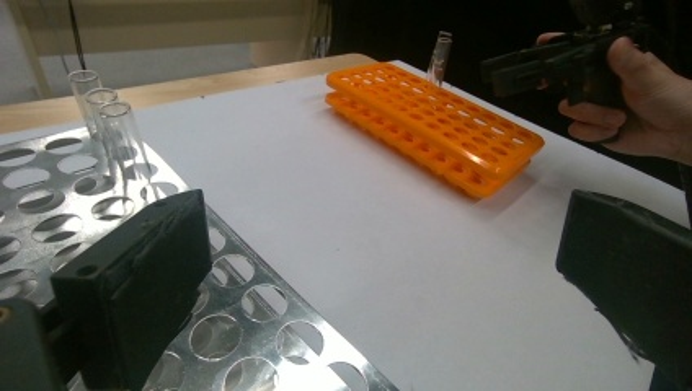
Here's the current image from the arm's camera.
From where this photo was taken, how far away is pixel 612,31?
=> about 12.1 in
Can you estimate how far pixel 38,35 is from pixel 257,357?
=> about 61.6 in
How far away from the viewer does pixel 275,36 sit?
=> about 68.9 in
